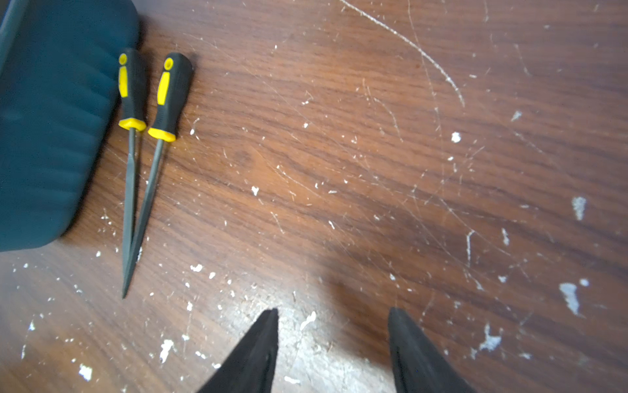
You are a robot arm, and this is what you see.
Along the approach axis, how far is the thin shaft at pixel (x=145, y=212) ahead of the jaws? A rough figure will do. 3 inches
